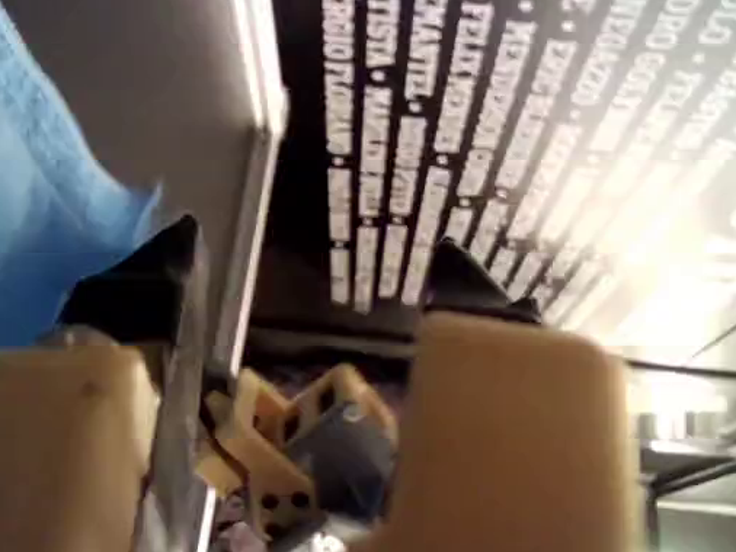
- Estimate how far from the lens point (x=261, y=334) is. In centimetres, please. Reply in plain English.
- Point (x=261, y=334) has a depth from the camera of 164.0cm.
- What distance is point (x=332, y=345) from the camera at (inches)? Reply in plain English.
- Seen from the camera, point (x=332, y=345) lies at a depth of 64.9in.
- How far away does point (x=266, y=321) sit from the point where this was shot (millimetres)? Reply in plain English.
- Point (x=266, y=321) has a depth from the camera of 1640mm.
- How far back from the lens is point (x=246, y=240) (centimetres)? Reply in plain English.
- Point (x=246, y=240) sits 75.7cm from the camera.
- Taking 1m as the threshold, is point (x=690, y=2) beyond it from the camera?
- no
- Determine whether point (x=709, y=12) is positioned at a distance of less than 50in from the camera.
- yes
